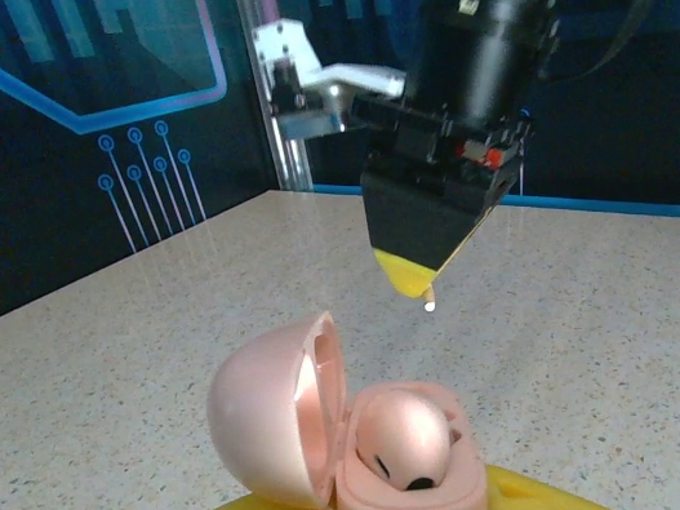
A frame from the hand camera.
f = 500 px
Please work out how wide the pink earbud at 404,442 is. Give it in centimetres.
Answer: 1.2 cm
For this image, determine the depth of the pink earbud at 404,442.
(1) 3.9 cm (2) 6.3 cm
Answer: 2
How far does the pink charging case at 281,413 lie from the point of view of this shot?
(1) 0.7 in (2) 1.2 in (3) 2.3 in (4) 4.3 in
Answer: 3
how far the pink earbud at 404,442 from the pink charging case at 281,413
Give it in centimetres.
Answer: 1.6 cm
